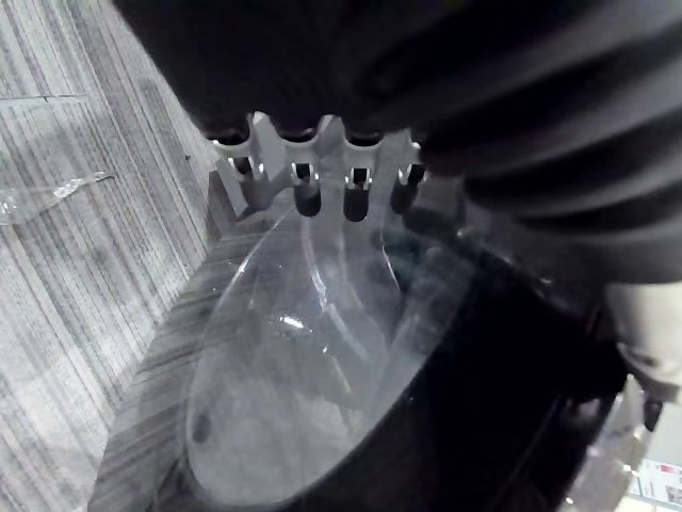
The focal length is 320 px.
Q: How far does the camera sit from the point at [581, 427]? Roughly is fine.
A: around 13cm
Q: What's the camera depth reading for the point at [631, 408]? Roughly is fine.
A: around 13cm
Q: Give the depth of the point at [190, 97] relative to the camera. Roughly is fine.
A: around 8cm
Q: The point at [111, 491] to the point at [562, 216], how far? Roughly is fine.
A: around 30cm
Q: Give me the depth of the point at [626, 457]. Roughly is fine.
A: around 13cm
Q: Which is farther from the spot the photo was taken from, the point at [562, 216] or the point at [48, 195]?
A: the point at [48, 195]
Q: Give an estimate of the distance between the point at [631, 408] and the point at [190, 97]. Roughly is fine.
A: around 19cm
